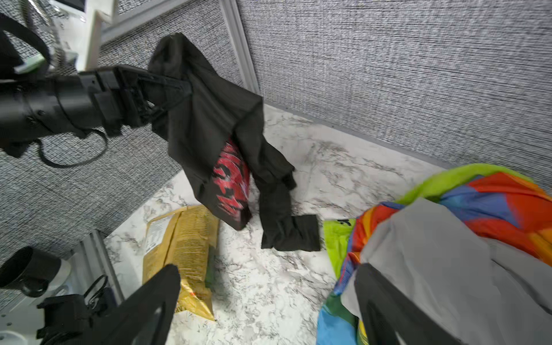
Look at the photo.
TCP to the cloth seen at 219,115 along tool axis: 20.3 centimeters
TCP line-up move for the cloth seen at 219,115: 6.3 centimeters left; 2.6 centimeters up
